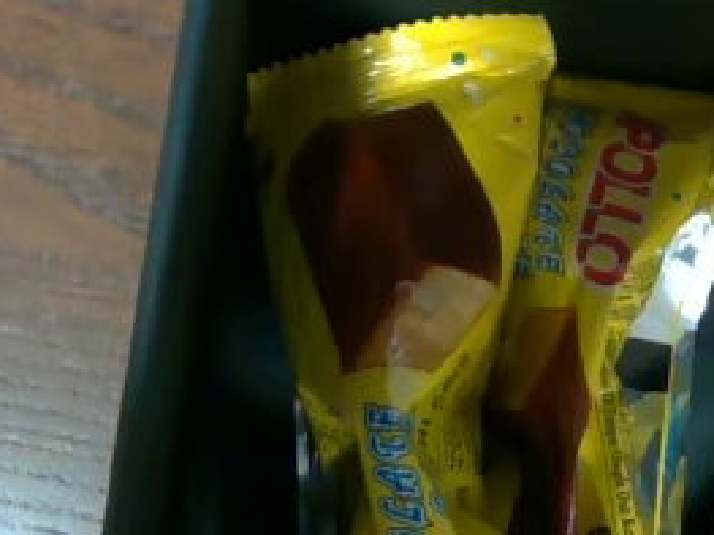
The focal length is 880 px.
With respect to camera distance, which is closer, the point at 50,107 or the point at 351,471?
the point at 351,471

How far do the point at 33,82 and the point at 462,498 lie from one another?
10.5 cm

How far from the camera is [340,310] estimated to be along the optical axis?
0.418ft

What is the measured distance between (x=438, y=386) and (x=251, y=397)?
4.6 cm

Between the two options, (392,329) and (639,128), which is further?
(639,128)

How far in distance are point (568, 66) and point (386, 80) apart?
36 mm

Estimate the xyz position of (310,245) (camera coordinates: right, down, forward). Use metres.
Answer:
(-0.006, -0.003, 0.131)

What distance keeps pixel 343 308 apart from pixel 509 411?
0.033m

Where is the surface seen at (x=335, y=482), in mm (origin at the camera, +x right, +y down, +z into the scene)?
(-3, 30, 123)

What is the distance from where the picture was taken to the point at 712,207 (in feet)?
0.474

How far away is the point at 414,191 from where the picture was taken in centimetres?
12.7

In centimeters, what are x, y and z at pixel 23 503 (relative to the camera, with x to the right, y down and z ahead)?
(-5.9, 4.2, 16.0)

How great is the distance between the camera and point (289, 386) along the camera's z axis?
159mm

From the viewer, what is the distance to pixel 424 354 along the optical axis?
124 millimetres

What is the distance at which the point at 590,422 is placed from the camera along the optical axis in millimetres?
134

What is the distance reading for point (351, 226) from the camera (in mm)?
128

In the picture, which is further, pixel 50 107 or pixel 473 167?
pixel 50 107

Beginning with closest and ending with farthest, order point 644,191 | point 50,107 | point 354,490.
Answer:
1. point 354,490
2. point 644,191
3. point 50,107

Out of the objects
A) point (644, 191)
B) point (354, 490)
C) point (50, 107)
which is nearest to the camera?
point (354, 490)

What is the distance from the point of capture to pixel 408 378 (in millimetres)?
123

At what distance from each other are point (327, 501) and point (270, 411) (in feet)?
0.125

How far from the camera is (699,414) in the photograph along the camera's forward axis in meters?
0.166
